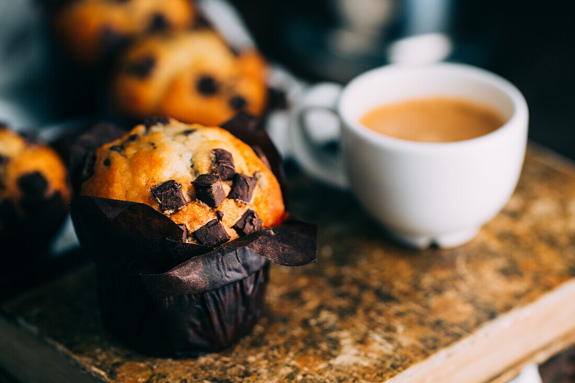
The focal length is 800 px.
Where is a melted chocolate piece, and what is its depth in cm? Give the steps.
Location: (169, 196)
Edge pixels: (157, 184), (180, 208)
Apparent size = √((180 - 157)² + (208 - 184)²) = 33 px
True size ≈ 1.3 cm
Distance from the camera = focal length · true size / apparent size = 800 · 1.3 / 33 = 31.5 cm
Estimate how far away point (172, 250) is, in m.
0.301
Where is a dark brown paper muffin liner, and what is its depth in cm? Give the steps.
Location: (184, 273)
Edge pixels: (98, 288), (315, 240)
Apparent size = √((315 - 98)² + (288 - 240)²) = 222 px
True size ≈ 8.8 cm
Distance from the camera = focal length · true size / apparent size = 800 · 8.8 / 222 = 31.7 cm
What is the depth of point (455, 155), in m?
0.353
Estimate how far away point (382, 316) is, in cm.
36.6
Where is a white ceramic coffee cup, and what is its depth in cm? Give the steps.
Location: (422, 167)
Edge pixels: (292, 138), (522, 164)
Apparent size = √((522 - 292)² + (164 - 138)²) = 231 px
True size ≈ 10.9 cm
Distance from the camera = focal length · true size / apparent size = 800 · 10.9 / 231 = 37.7 cm
